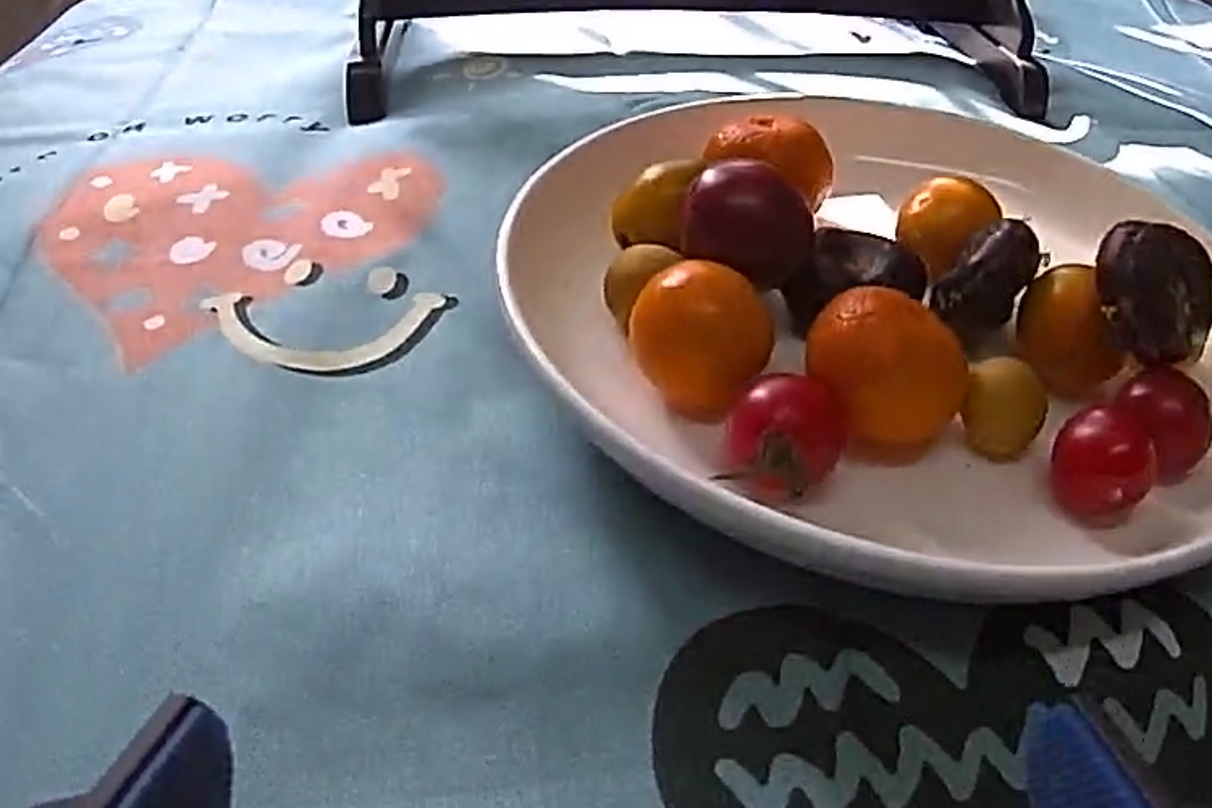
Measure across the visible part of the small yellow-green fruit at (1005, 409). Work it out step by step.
Physical size ≈ 2.9 cm
Edges: (996, 463), (1015, 358)
Apparent size = √((1015 − 996)² + (463 − 358)²) = 107 px
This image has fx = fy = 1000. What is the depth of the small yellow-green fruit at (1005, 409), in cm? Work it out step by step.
Depth = focal length × physical size ÷ apparent size = 1000 × 2.9 ÷ 107 = 27.1 cm
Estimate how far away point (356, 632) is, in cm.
21.8
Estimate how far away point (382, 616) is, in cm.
22.1
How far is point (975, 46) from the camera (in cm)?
52.8
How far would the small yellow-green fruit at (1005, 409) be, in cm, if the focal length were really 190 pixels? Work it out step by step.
Depth = focal length × physical size ÷ apparent size = 190 × 2.9 ÷ 107 = 5.1 cm
